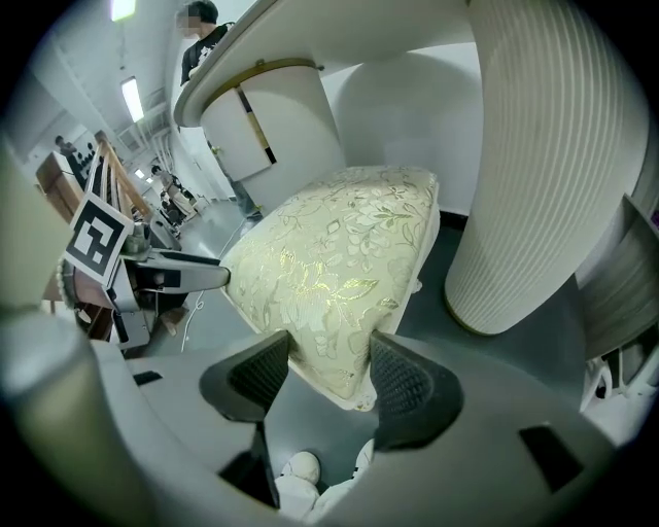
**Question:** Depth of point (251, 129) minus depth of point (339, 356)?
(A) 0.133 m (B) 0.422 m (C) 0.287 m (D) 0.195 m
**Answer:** D

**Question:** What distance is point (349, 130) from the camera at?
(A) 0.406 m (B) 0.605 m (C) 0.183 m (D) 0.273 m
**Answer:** B

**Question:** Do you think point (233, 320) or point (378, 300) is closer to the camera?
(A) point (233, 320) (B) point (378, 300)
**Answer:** B

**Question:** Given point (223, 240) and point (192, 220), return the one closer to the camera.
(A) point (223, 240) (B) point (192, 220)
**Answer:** A

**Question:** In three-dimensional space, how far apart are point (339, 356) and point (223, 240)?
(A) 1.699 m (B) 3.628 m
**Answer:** A

